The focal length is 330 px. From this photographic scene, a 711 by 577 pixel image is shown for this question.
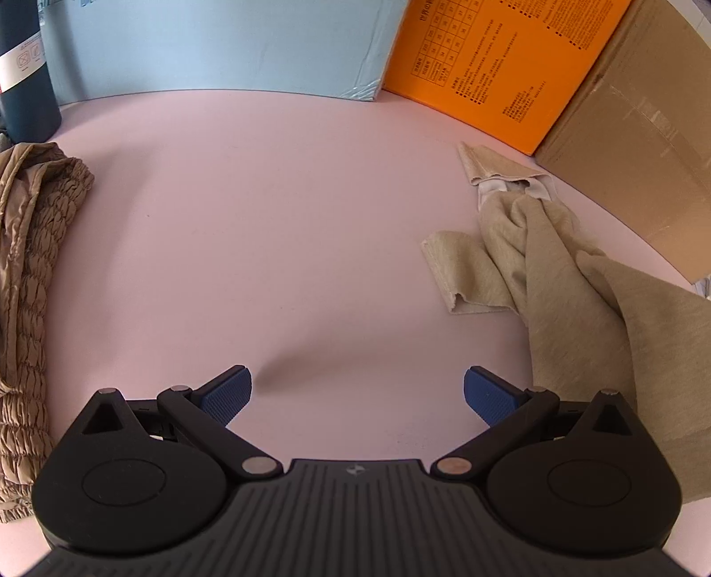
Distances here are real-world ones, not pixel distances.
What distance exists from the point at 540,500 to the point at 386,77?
373 millimetres

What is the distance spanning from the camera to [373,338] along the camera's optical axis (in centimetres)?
18.0

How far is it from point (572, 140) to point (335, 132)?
254 mm

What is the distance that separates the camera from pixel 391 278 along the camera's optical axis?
202mm

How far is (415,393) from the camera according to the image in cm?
17.1

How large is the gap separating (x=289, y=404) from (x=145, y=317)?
0.091 meters

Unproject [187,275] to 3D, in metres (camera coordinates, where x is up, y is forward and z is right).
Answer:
(0.008, 0.170, -0.095)

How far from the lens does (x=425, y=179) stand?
257 mm

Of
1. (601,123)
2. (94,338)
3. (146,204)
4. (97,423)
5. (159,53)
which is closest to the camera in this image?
(97,423)

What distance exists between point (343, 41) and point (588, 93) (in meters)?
0.243

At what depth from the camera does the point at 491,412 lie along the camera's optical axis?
0.379ft

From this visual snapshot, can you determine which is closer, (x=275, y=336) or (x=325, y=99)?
(x=275, y=336)

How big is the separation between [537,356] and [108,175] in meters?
0.319

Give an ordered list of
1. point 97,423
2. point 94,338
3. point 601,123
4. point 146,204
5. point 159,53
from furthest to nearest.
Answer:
point 601,123, point 159,53, point 146,204, point 94,338, point 97,423

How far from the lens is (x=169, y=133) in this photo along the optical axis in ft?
0.712

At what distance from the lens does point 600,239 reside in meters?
0.303

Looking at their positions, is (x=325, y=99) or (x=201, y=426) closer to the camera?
(x=201, y=426)

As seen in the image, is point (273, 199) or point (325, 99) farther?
point (325, 99)

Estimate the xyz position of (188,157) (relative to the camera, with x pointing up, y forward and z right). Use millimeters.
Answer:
(99, 209, -125)

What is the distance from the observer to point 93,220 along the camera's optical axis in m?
0.167

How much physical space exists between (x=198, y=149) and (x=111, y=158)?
0.076 meters

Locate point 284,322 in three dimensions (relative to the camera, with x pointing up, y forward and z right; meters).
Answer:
(-0.016, 0.173, -0.039)

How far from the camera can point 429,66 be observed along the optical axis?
0.923 feet
